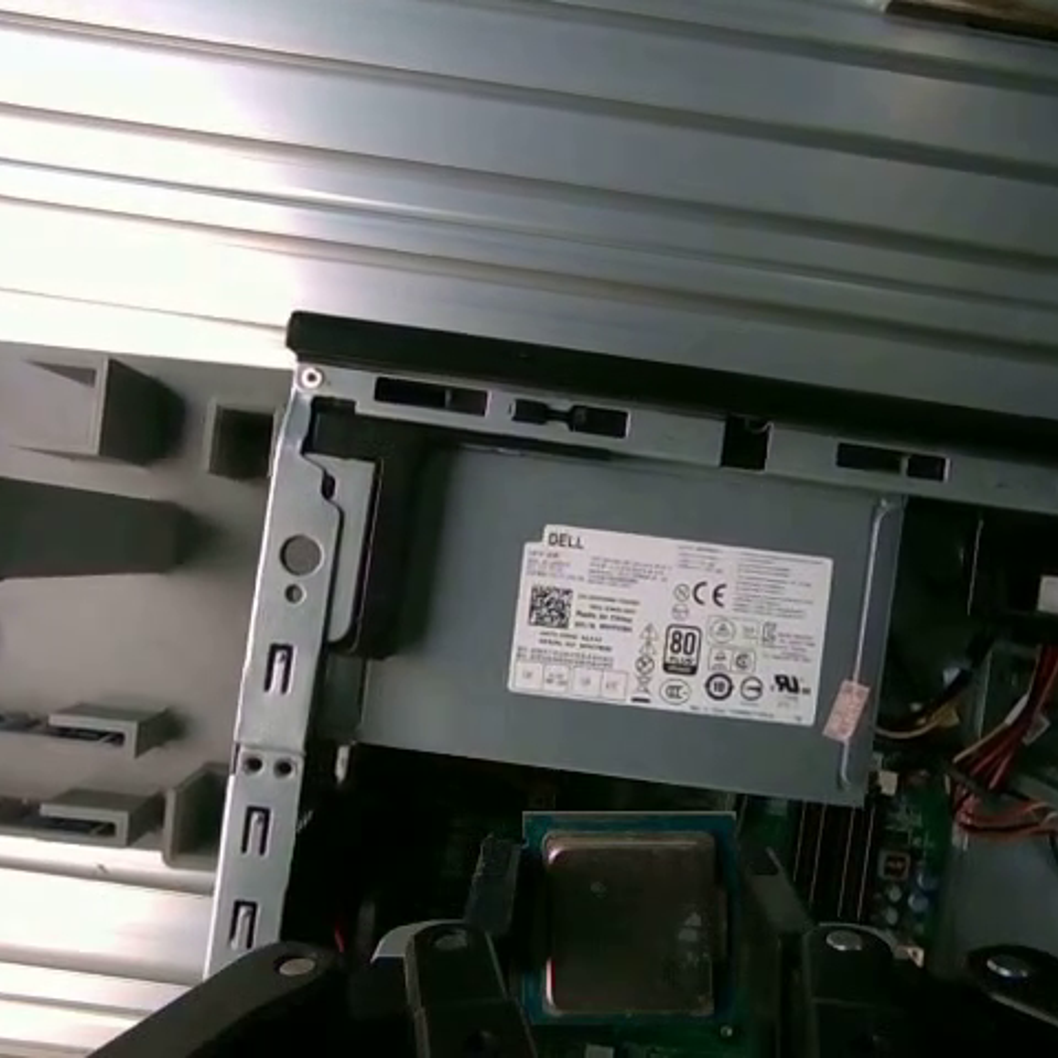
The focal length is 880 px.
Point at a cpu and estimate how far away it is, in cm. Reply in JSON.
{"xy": [629, 922], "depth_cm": 15.0}
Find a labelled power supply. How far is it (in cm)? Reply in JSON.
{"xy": [618, 640], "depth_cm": 21.8}
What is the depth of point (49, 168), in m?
0.374
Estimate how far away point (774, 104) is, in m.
0.382
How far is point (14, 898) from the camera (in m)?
0.369
